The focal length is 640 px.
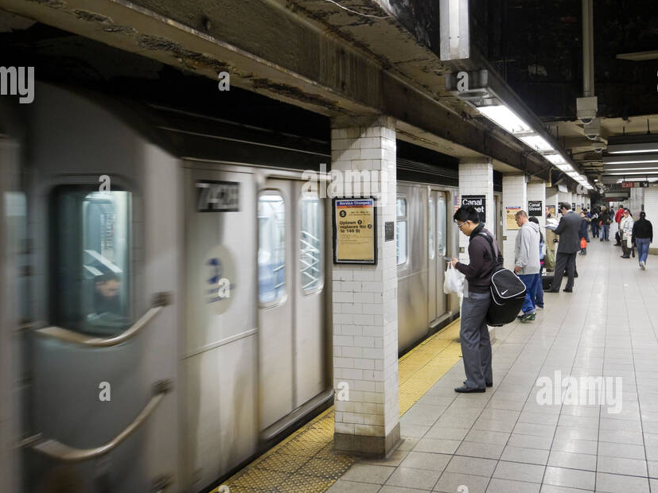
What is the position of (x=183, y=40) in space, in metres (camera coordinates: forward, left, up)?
(2.60, 0.60, 0.85)

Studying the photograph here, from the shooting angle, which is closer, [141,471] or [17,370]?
[17,370]

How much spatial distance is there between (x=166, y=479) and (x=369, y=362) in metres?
1.71

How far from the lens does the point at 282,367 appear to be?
4793mm

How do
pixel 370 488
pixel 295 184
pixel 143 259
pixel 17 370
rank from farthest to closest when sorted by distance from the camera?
1. pixel 295 184
2. pixel 370 488
3. pixel 143 259
4. pixel 17 370

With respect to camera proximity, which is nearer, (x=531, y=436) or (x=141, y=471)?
(x=141, y=471)

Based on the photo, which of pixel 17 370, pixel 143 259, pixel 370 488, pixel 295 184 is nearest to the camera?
pixel 17 370

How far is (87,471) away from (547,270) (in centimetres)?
1360

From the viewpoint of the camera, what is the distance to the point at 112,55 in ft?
14.1

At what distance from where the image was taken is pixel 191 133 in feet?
12.0

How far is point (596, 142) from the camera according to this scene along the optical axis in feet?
27.5

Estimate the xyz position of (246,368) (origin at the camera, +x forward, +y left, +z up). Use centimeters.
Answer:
(429, 55, -81)

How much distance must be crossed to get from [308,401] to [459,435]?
4.04 ft

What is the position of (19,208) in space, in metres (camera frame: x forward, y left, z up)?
(2.81, 1.35, 0.17)

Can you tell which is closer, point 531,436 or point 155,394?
point 155,394

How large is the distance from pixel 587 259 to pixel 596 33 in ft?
49.8

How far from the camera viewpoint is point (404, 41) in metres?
3.81

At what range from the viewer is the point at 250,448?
440 centimetres

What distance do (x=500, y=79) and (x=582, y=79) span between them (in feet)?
7.97

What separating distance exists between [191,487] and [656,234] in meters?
23.9

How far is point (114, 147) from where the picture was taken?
3279 mm

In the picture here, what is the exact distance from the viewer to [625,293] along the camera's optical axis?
12497 millimetres

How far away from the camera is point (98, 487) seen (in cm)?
318
